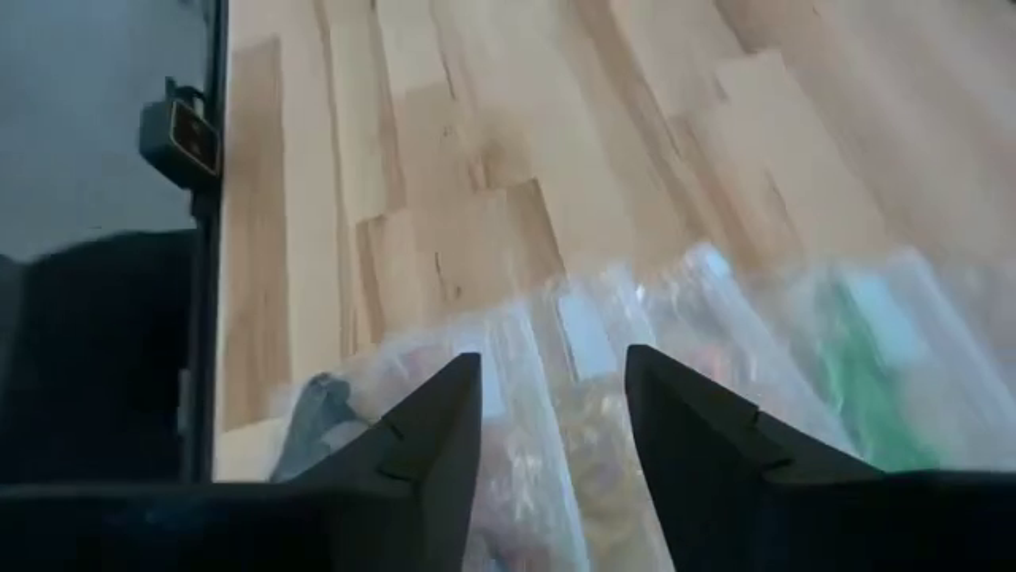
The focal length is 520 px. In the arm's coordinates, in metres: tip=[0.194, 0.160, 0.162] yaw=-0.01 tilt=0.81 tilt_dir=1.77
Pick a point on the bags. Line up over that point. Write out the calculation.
Bags: pixel (637, 332)
Where the gripper would land: (592, 457)
Error right in the image ≈ 0.026 m
Error up in the image ≈ 0.058 m
Image right, in the arm's axes = (cos(yaw), sin(yaw)) = (cos(-0.01), sin(-0.01)) = (1.000, -0.010)
Image up, in the arm's axes = (-sin(yaw), cos(yaw)) = (0.010, 1.000)
Move = error right · image right + error up · image up = 0.026 · (1.000, -0.010) + 0.058 · (0.010, 1.000) = (0.027, 0.058) m
Target = tip + move = (0.194, 0.160) + (0.027, 0.058) = (0.221, 0.218) m
Length of the move = √(0.027² + 0.058²) = 0.064 m
Lined up before the move (within 0.02 m)? 0.064 ≥ 0.02, so no
